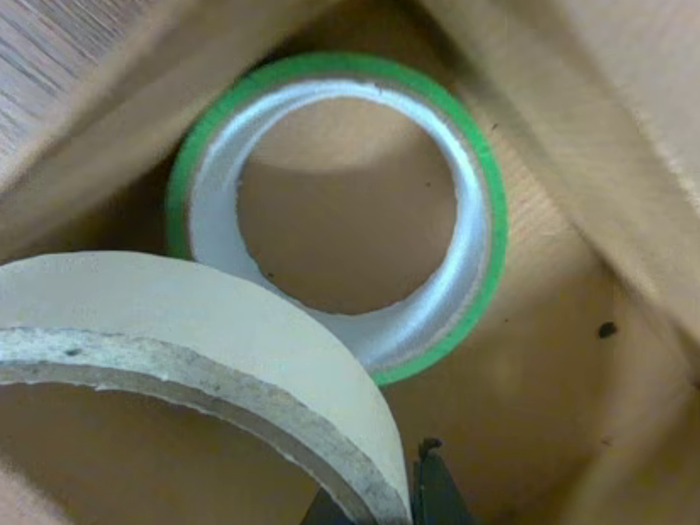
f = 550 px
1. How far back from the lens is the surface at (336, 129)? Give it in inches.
I'd estimate 7.4 in.
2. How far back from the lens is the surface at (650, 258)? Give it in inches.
I'd estimate 5.6 in.
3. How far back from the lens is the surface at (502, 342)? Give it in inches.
I'd estimate 8.0 in.
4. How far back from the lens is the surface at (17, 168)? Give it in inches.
I'd estimate 3.8 in.
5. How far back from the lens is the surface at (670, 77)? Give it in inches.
I'd estimate 3.9 in.
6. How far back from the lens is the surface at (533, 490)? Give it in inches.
I'd estimate 8.5 in.
